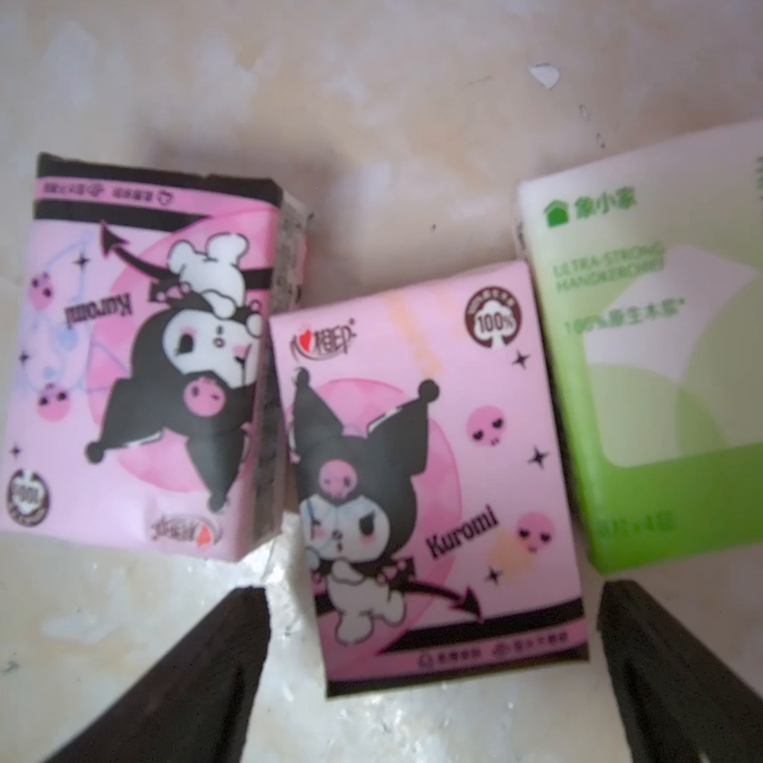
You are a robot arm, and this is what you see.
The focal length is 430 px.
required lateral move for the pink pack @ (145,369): left
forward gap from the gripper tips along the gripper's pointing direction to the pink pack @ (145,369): 1.3 centimeters
